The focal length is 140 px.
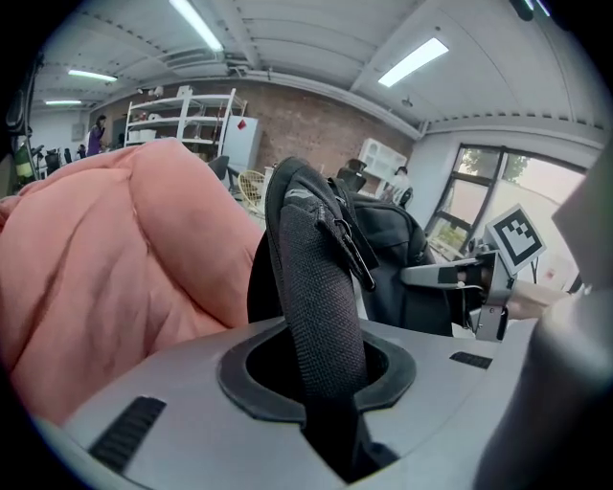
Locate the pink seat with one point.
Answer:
[124,249]

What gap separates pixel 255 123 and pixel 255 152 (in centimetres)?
61.6

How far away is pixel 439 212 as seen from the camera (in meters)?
2.324

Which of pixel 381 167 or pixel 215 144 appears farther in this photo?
pixel 381 167

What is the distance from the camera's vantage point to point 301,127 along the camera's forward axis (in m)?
2.546

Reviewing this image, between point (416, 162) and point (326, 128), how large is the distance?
2217mm

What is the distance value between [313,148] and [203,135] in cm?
248.1

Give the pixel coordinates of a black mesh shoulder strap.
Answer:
[320,305]

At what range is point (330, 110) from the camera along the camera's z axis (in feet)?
7.839

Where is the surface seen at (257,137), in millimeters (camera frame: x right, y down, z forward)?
(-1005, -2014, 2267)

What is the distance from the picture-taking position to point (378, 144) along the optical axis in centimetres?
253.2

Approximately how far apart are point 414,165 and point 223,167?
3.968m

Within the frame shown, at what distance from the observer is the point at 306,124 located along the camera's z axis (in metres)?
2.525

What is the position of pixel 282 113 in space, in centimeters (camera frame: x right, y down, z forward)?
(-59.3, -271.1, 236.0)

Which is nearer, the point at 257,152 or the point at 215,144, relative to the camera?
the point at 215,144

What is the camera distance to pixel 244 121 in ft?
6.261

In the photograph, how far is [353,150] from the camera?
111.83 inches

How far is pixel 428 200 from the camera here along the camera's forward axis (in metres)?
2.385
